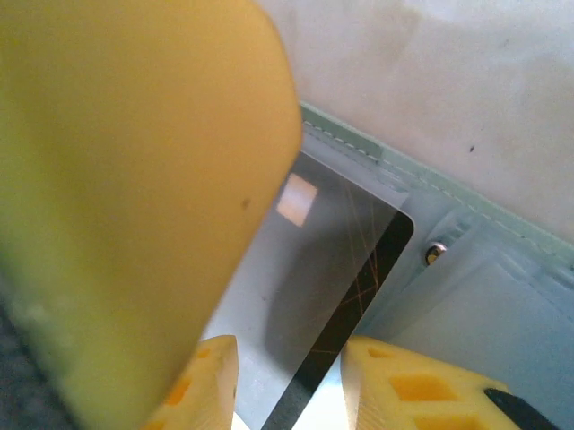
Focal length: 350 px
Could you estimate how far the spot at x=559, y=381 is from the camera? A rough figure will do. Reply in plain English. The camera's distance to the spot at x=559, y=381 comes out to 7 cm.
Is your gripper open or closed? Your gripper is open.
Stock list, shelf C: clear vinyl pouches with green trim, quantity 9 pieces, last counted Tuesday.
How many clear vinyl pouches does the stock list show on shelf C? 9 pieces
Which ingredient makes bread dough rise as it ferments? Yeast
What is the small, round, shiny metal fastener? Stud
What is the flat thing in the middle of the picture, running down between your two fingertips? Card
